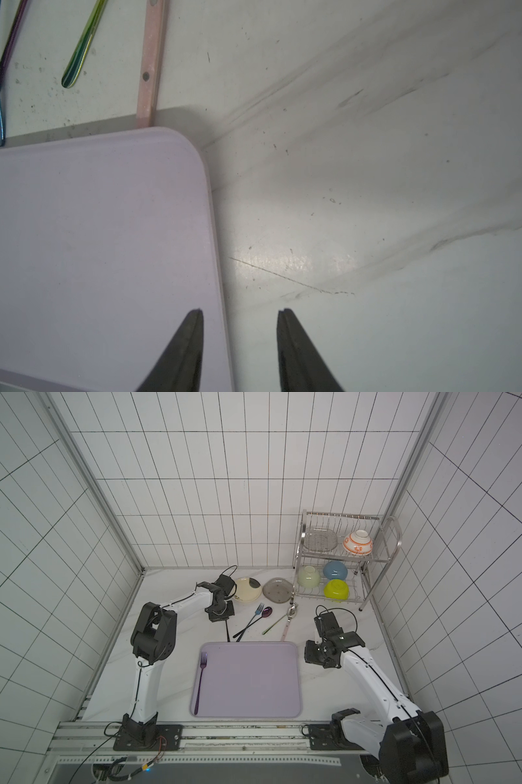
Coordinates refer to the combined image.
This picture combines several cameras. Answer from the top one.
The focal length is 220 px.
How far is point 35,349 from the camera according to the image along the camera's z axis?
0.240 m

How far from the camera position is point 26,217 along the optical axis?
0.668ft

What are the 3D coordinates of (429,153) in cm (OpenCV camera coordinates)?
(10.4, -2.5, 14.6)

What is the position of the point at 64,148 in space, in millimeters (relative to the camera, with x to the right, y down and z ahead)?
(-177, -39, 183)

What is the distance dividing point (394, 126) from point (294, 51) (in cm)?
7.8

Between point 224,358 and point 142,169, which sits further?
point 224,358

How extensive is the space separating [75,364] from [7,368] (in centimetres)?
12.4

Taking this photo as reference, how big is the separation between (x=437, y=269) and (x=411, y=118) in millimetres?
95

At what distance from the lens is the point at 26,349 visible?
0.797 feet

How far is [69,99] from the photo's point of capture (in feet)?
0.590

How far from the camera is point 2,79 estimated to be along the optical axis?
188 mm

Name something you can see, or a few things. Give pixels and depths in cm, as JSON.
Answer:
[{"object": "green-handled utensil", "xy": [82, 51], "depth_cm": 17.0}]

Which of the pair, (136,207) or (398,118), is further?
(136,207)

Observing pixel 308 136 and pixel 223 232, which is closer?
pixel 308 136

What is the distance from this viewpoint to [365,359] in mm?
177

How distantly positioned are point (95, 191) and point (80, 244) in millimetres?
56

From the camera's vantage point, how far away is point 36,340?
236 millimetres

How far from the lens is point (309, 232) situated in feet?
0.545
